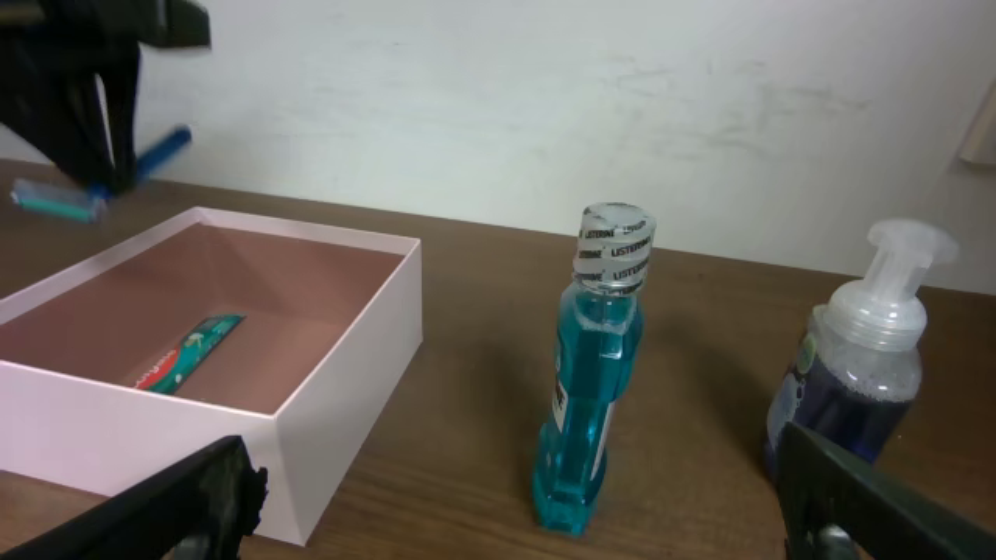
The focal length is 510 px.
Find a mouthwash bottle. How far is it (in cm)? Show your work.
Location: (593, 374)
Edges: (554, 362), (631, 374)
Apparent size = sqrt((631 - 554)^2 + (374 - 362)^2) = 78 px
True size: about 3.4 cm
Depth = focal length * true size / apparent size = 510 * 3.4 / 78 = 22.2 cm
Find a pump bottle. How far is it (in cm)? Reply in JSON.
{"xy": [848, 388], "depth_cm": 25.6}
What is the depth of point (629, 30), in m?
0.511
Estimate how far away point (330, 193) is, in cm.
67.5
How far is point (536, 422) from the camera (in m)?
0.349
